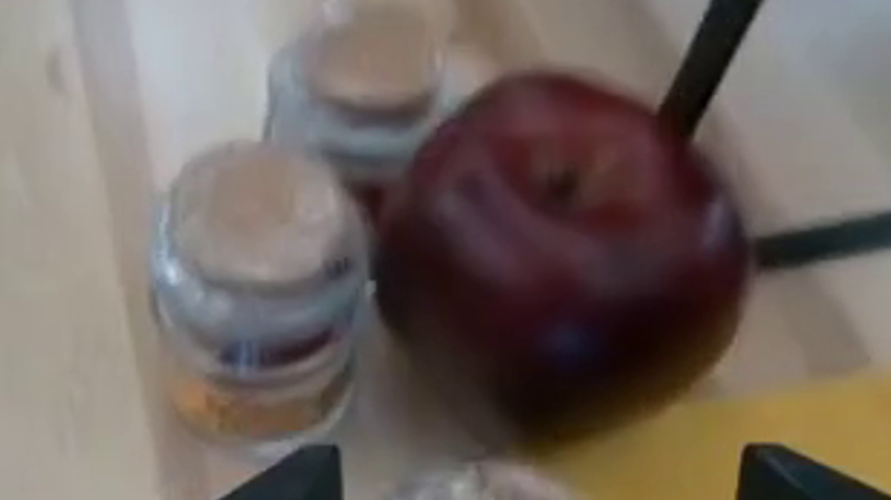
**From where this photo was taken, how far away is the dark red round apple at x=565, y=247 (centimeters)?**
15.2 cm

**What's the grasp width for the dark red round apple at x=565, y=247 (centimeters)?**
6.3 cm

